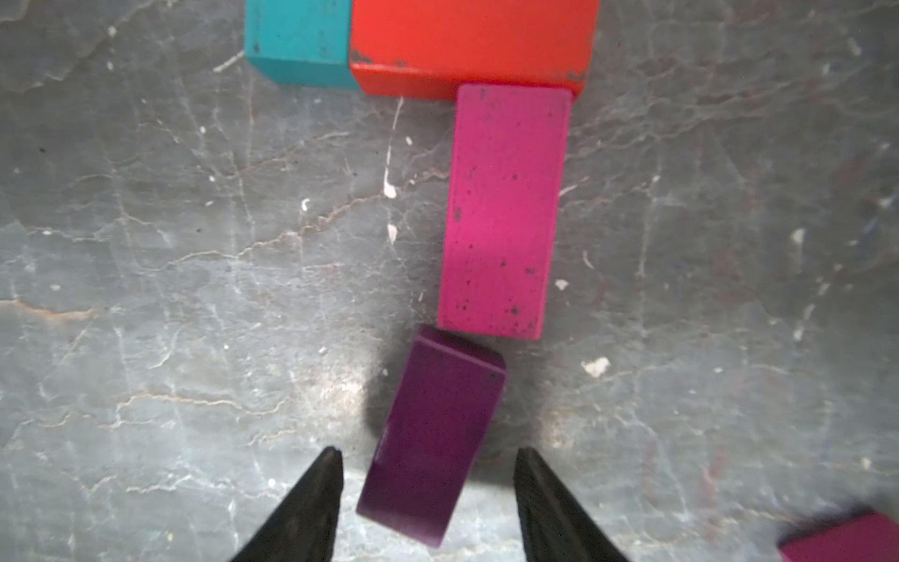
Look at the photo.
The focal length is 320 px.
how much to move the arm left or right and up or down so it lines up with the magenta block located at (500, 208)
Tell me briefly.
=> The move is 2 cm to the right and 7 cm up.
How far must I translate sideways so my jaws align with the teal block located at (296, 39)? Tell me briefly.
=> It's 4 cm to the left.
What is the separation between the fingertips and the red block located at (472, 44)? Tell me briefly.
=> 11 cm, roughly.
Determine the axial distance between the fingertips and the magenta block located at (500, 208). Tell me briefly.
=> Close to 2 cm.
What is the depth value of the purple block located at (433, 432)? Tell me briefly.
=> I'd estimate 9 cm.
